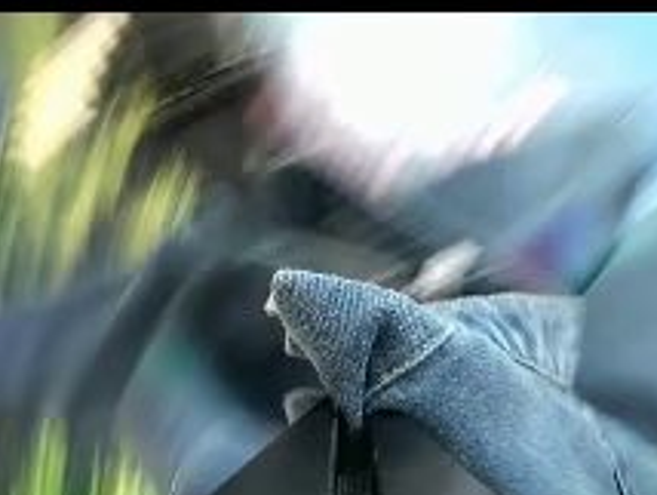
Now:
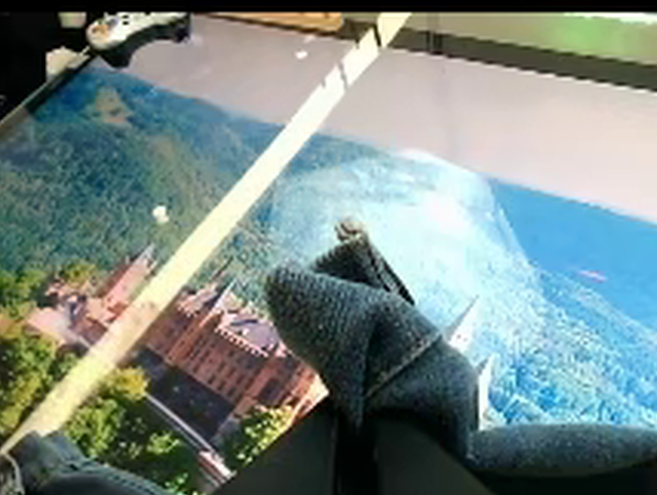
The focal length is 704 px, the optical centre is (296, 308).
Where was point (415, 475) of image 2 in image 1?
on the gripper
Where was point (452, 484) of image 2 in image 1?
on the gripper
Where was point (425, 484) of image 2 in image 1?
on the gripper
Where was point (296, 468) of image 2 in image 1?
on the gripper
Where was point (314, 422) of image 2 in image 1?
on the gripper
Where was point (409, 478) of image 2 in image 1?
on the gripper
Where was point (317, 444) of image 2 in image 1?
on the gripper
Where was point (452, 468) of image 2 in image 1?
on the gripper
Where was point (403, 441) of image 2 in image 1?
on the gripper
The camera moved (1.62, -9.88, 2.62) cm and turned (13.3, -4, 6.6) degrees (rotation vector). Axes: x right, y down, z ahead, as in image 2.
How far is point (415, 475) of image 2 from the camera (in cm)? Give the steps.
In image 1: it moves with the camera, so can't triangulate
Estimated depth ≈ 12.0 cm
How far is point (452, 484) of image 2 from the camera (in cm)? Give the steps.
In image 1: it moves with the camera, so can't triangulate
Estimated depth ≈ 11.6 cm
